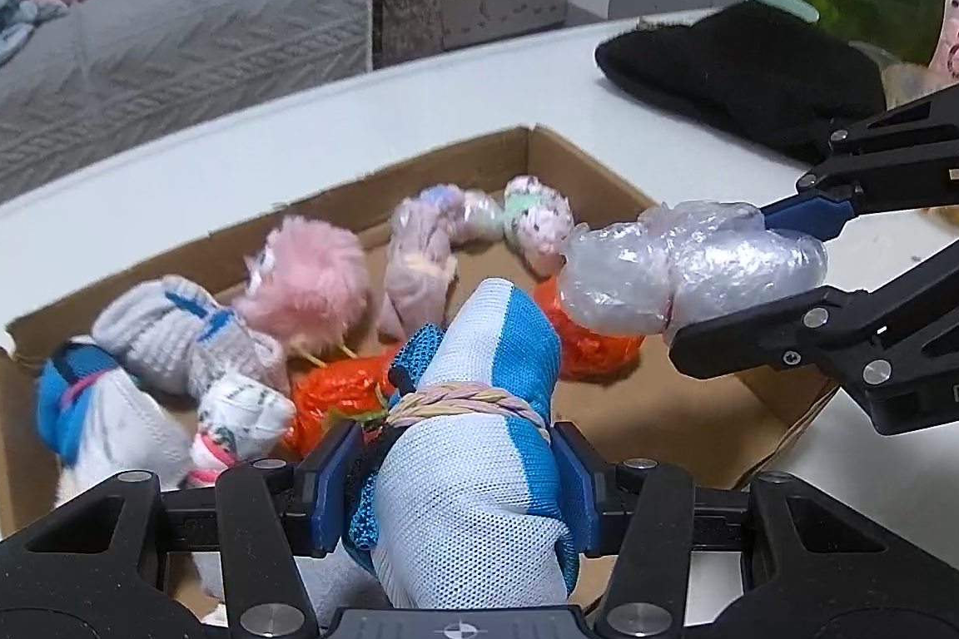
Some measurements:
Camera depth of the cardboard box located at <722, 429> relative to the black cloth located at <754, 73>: closer.
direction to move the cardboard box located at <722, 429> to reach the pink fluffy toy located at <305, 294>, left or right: left
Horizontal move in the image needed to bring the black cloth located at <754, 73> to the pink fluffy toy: left.
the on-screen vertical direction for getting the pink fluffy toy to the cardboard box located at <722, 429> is down
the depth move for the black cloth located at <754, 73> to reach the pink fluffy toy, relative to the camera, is closer
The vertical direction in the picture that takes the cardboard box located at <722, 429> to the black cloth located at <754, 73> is up.
